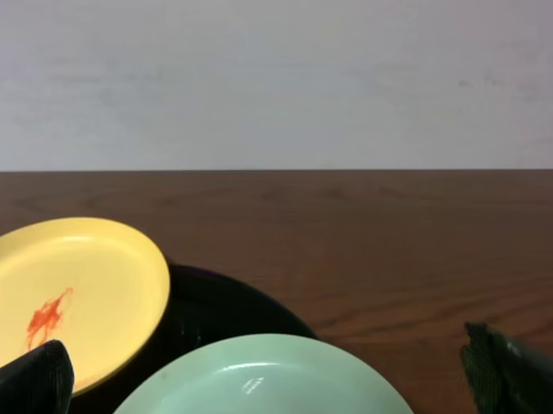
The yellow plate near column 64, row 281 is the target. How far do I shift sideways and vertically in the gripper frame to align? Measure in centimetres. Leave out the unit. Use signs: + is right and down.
-16.7, 12.0
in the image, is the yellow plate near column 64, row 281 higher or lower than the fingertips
higher
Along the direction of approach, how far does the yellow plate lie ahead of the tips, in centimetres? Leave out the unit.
21.8
